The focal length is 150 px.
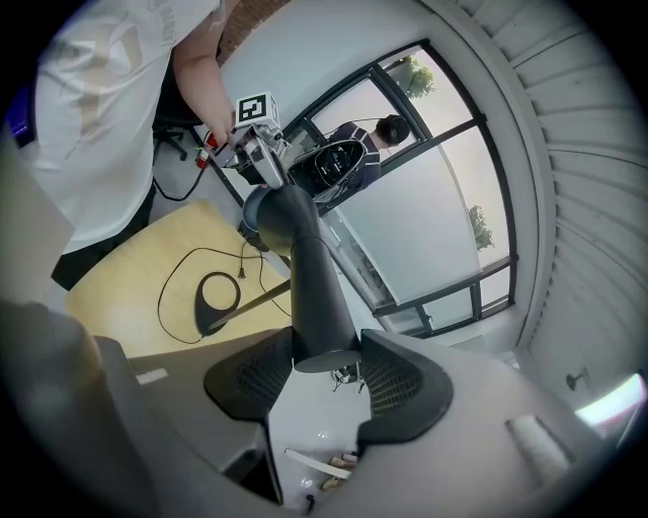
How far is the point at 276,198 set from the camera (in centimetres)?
25.1

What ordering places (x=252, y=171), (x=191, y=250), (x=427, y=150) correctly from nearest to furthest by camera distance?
1. (x=252, y=171)
2. (x=191, y=250)
3. (x=427, y=150)

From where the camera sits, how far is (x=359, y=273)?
6.630ft

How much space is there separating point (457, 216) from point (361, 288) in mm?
1494

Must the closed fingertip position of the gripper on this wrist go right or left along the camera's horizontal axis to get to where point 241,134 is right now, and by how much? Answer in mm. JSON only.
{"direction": "left", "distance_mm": 143}

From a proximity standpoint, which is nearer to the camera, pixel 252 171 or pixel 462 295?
pixel 252 171

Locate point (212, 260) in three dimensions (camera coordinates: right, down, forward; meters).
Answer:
(-0.394, 0.013, 0.457)

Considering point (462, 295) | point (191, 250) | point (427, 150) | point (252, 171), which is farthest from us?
point (462, 295)

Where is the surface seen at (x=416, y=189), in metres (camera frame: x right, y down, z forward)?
(0.903, -0.666, 1.307)

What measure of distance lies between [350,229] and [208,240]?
1.455 metres

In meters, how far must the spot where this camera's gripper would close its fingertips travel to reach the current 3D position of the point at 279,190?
0.247

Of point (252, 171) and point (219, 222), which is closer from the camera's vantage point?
point (252, 171)

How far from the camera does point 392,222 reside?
1.534 metres

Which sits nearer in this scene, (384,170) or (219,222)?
(219,222)

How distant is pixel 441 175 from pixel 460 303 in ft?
5.838

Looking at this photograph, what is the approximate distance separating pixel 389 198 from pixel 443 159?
2.240 feet

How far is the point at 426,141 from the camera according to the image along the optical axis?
1.028m

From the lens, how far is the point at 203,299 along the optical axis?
1.240ft

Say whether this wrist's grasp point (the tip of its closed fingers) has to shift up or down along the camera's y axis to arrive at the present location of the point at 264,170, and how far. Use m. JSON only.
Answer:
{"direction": "up", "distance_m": 0.209}

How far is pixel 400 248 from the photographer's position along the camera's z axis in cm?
164.8

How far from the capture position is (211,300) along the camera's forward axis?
0.400m

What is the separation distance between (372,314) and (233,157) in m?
2.380

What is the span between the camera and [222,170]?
55.67 inches

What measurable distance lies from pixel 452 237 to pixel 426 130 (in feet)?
3.723

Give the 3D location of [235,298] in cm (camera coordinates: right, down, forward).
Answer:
(-31.0, 14.6, 46.9)

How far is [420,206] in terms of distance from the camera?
1372 mm

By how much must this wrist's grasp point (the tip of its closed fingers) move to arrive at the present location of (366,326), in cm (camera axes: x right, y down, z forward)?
(56.9, 91.6, 186.1)
